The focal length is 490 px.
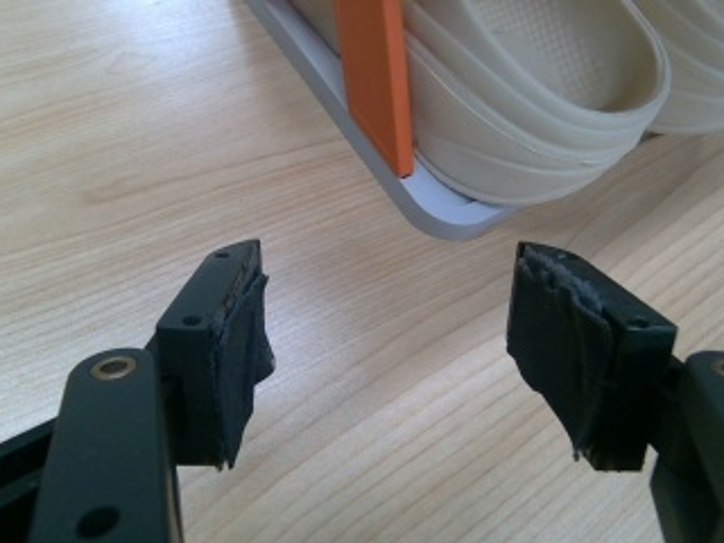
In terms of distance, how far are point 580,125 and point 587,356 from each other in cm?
10.5

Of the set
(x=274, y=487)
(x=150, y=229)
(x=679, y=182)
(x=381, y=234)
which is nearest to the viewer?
(x=274, y=487)

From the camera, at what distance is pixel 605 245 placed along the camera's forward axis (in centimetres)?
21.9

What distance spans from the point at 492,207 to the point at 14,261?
6.84 inches

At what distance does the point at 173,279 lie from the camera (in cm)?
16.8

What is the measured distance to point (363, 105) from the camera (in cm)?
19.1

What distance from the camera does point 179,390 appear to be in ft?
0.24

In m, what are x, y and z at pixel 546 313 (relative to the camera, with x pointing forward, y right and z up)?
(0.093, 0.034, -0.008)

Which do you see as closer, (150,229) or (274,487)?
(274,487)

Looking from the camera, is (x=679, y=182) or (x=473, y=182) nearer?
(x=473, y=182)

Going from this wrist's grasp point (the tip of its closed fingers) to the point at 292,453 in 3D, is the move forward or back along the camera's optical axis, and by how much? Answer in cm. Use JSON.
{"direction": "forward", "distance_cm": 4.2}

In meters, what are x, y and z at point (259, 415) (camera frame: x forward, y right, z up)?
(0.156, -0.033, -0.046)

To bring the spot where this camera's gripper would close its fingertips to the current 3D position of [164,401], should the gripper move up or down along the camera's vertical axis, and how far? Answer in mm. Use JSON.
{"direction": "down", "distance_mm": 17}

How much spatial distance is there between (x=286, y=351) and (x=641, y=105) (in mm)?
145

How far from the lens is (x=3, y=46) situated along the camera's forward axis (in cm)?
19.2

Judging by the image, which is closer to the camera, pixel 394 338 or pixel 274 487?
pixel 274 487

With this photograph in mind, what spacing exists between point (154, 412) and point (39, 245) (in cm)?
13.5

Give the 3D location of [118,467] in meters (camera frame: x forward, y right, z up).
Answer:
(0.052, -0.027, -0.021)

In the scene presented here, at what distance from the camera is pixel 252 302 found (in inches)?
3.62

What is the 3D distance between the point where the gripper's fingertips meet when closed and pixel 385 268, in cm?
7.8

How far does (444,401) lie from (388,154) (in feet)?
0.31

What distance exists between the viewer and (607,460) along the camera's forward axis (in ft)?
0.27

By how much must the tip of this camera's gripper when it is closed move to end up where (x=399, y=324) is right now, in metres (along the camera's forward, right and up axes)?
(0.069, 0.009, -0.017)

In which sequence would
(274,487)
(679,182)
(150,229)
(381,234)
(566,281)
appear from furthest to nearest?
1. (679,182)
2. (381,234)
3. (150,229)
4. (274,487)
5. (566,281)

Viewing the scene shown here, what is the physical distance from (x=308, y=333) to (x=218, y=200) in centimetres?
6.2

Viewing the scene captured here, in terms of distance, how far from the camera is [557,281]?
0.298 ft

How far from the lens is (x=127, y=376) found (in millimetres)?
67
